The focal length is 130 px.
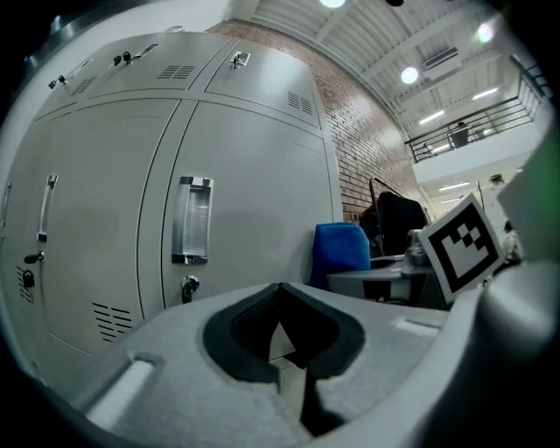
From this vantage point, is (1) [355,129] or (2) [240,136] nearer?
(2) [240,136]

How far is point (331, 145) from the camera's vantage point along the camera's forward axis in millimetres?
275

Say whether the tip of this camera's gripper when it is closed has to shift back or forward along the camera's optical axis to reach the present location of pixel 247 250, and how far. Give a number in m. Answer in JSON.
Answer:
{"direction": "forward", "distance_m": 0.057}

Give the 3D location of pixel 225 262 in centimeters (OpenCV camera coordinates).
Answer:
(-6.8, 5.1, 15.3)

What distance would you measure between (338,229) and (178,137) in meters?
0.261

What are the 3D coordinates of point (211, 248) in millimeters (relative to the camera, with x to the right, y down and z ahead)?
(-84, 33, 148)

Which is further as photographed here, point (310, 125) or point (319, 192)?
point (310, 125)

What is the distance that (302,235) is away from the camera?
0.206 metres

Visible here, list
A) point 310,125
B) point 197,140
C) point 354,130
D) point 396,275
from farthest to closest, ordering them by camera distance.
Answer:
point 354,130 > point 310,125 > point 197,140 > point 396,275

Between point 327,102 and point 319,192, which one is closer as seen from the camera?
point 319,192

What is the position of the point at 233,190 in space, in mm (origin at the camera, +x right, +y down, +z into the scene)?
(-63, -42, 169)

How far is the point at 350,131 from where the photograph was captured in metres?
1.186

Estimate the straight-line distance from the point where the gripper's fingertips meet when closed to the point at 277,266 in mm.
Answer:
73

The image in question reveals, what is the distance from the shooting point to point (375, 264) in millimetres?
162

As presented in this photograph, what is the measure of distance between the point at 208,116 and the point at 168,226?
17.8cm

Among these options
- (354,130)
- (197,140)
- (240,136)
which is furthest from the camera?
(354,130)

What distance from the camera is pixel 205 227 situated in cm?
14.8

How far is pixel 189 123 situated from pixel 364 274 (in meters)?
0.306

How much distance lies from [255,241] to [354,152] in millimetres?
1419

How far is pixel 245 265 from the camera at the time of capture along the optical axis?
16.3cm

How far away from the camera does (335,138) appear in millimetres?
1017

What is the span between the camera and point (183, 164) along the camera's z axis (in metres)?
0.143

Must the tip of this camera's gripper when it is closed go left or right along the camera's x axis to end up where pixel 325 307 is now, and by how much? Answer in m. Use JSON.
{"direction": "right", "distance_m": 0.018}

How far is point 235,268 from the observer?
0.157 metres

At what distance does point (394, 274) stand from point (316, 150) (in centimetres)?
25.3

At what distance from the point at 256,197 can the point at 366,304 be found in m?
0.168

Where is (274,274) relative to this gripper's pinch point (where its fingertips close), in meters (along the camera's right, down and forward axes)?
(-0.016, 0.021, 0.068)
